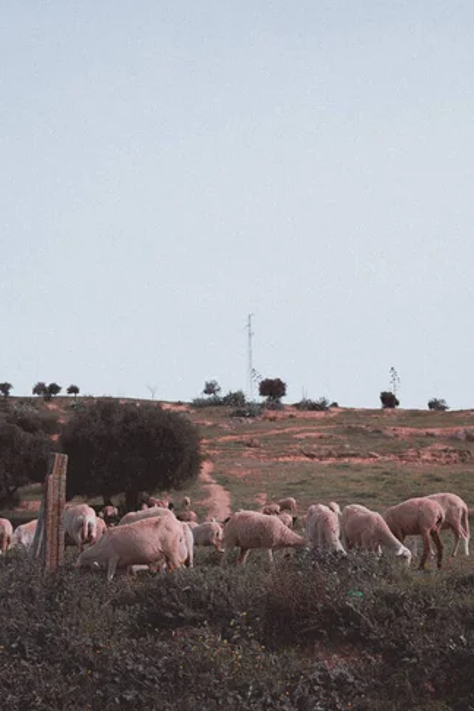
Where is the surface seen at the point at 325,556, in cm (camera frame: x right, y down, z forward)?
(148, 337, 1423)

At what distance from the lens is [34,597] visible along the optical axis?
12.9m

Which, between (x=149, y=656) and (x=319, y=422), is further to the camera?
(x=319, y=422)

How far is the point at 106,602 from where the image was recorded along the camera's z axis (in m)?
13.0

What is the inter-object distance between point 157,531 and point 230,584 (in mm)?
2471

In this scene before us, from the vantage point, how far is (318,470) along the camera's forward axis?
43.5 meters

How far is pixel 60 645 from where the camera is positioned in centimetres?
1154

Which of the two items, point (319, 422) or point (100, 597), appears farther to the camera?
point (319, 422)

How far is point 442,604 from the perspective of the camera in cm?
1213

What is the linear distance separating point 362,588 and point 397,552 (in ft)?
13.1

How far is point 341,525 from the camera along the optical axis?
63.1 feet

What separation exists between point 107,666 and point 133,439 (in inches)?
1050

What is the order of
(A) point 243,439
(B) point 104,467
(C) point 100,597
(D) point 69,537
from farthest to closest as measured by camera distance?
(A) point 243,439 > (B) point 104,467 > (D) point 69,537 > (C) point 100,597

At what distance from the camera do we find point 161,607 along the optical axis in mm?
12814

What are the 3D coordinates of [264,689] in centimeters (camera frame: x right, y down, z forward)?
(33, 409, 1041)

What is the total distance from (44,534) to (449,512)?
30.2 feet

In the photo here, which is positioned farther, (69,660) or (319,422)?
(319,422)

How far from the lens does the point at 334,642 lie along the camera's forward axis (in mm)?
12023

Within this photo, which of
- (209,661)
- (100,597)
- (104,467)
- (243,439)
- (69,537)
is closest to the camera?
(209,661)

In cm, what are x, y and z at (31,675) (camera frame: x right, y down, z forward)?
(-260, 405, 1086)

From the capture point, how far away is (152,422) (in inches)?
1492

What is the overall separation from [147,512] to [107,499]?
18.4 m

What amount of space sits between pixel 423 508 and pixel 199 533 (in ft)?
20.2
